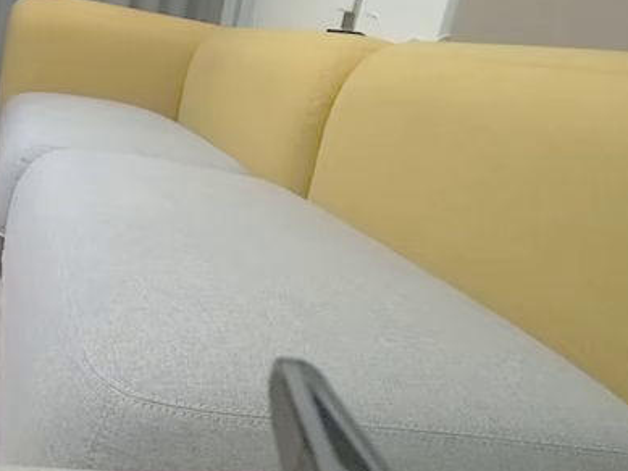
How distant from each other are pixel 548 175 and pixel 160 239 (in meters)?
0.489

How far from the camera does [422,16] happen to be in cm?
206.1

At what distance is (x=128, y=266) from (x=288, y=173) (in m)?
1.009

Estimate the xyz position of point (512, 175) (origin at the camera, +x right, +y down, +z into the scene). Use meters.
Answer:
(0.250, -0.075, 1.139)

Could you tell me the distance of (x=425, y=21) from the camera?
6.706ft

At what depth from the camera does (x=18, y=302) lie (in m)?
0.901

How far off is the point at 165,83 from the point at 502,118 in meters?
1.751

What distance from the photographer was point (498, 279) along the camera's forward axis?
111.3 cm

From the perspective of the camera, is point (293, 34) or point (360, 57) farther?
point (293, 34)

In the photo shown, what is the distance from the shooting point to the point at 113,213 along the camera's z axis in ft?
3.302

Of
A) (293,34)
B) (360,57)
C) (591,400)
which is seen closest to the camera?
(591,400)

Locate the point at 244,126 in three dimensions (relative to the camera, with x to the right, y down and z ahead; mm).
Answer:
(-181, -279, 2089)

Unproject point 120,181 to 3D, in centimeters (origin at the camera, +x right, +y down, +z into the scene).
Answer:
(-29.3, -8.6, 120.0)

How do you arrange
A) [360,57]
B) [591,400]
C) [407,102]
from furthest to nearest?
[360,57]
[407,102]
[591,400]

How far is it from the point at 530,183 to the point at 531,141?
5.7 cm

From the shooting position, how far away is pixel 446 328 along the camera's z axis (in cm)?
83.9

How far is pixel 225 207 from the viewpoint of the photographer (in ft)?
3.850

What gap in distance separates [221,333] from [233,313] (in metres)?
0.047

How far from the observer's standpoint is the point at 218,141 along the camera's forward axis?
2.247m

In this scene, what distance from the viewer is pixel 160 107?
2745 mm

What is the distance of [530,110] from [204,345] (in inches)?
26.73
